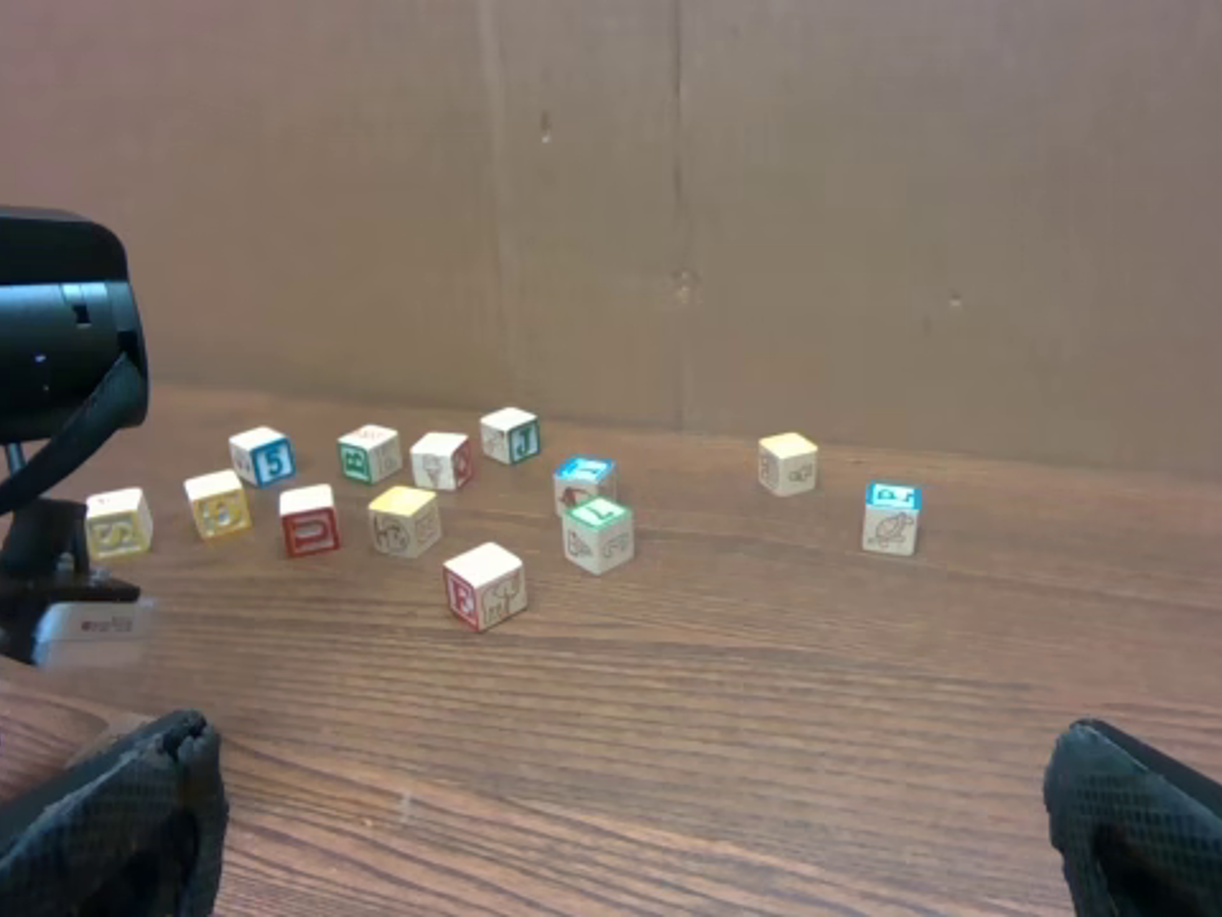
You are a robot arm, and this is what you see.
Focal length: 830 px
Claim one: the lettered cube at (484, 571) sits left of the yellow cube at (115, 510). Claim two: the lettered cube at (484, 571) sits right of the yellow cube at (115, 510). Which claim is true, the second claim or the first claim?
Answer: The second claim
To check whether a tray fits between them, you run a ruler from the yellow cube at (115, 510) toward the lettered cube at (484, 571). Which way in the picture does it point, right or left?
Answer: Right
